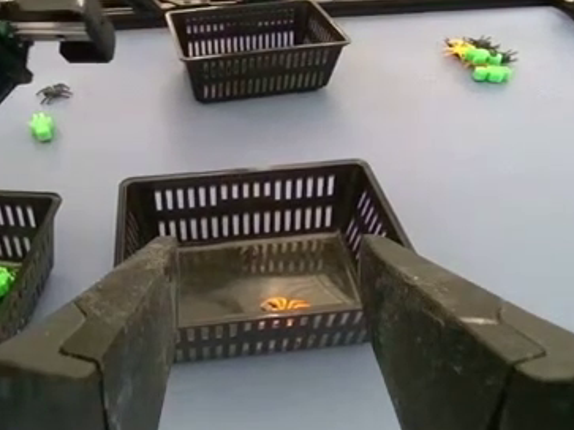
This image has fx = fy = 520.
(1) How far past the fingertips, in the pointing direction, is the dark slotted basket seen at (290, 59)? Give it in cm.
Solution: about 37.2 cm
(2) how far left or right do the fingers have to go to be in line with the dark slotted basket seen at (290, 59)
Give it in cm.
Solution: right: 5.1 cm
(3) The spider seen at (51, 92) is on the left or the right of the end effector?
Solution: left
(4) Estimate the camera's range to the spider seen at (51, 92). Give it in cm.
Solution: about 50.3 cm
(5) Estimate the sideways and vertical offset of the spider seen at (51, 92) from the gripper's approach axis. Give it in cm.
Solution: left: 17.6 cm, down: 4.1 cm
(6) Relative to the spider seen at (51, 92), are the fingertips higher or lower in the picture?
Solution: lower
